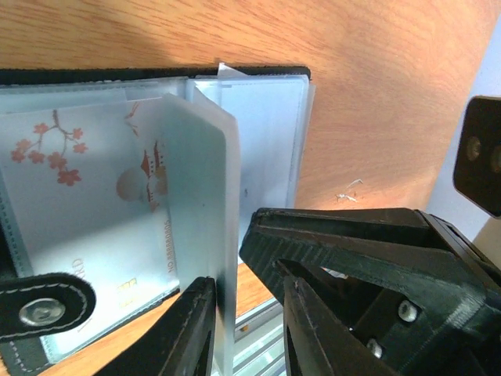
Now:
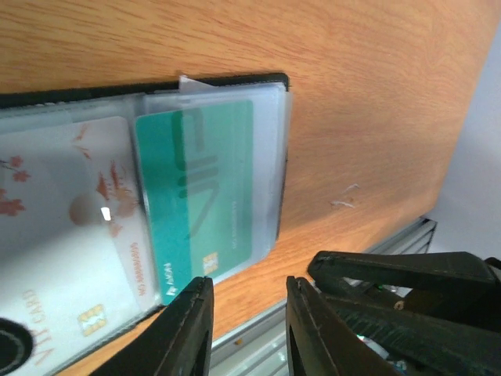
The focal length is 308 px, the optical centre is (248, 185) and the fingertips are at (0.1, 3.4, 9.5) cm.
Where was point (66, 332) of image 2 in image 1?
[106, 303]
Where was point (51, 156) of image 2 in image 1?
[106, 130]
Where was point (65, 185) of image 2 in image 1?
[115, 159]
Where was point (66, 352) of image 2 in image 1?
[103, 323]
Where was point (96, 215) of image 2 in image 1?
[139, 190]
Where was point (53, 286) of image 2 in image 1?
[98, 256]
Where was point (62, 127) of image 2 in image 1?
[117, 104]
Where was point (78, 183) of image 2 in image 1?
[126, 159]
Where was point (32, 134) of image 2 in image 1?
[92, 108]
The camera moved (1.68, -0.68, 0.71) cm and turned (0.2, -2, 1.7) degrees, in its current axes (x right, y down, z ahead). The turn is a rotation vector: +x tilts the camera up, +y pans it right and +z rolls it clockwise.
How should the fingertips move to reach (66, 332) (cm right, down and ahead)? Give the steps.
In image 1: (106, 303)
Lens distortion: small
Corrected for the turn = (106, 303) rotated by (-0.2, 2, -1.7) degrees = (122, 306)
Parallax in x = 122 - 66 = 56 px
Pixels from centre = 122 - 248 = -126 px
Depth = (focal length * move right - pixels from centre * move ahead) / parallax = (308 * 1.68 - (-126) * 0.71) / 56 = (517.44 - (-89.46)) / 56 = 606.9 / 56 = 10.8 cm
Right of the camera = (x - centre x) * depth / focal length = (66 - 248) * 10.8 / 308 = -6.4 cm
Down from the camera = (y - centre y) * depth / focal length = (332 - 185) * 10.8 / 308 = 5.2 cm
From the fingertips = (right, down, depth) - fingertips = (-6.4, 5.2, 10.8) - (0.1, 3.4, 9.5) = (-6.5, 1.8, 1.3) cm
Is that point where the fingertips would close? no
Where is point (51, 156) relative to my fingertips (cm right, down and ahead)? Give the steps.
In image 1: (106, 130)
Lens distortion: small
Corrected for the turn = (106, 130) rotated by (-0.2, 2, -1.7) degrees = (117, 136)
Parallax in x = 117 - 51 = 66 px
Pixels from centre = 117 - 248 = -131 px
Depth = (focal length * move right - pixels from centre * move ahead) / parallax = (308 * 1.68 - (-131) * 0.71) / 66 = (517.44 - (-93.01)) / 66 = 610.45 / 66 = 9.2 cm
Right of the camera = (x - centre x) * depth / focal length = (51 - 248) * 9.2 / 308 = -5.9 cm
Down from the camera = (y - centre y) * depth / focal length = (156 - 185) * 9.2 / 308 = -0.9 cm
From the fingertips = (right, down, depth) - fingertips = (-5.9, -0.9, 9.2) - (0.1, 3.4, 9.5) = (-6.0, -4.3, -0.3) cm
Is that point where the fingertips would close? no
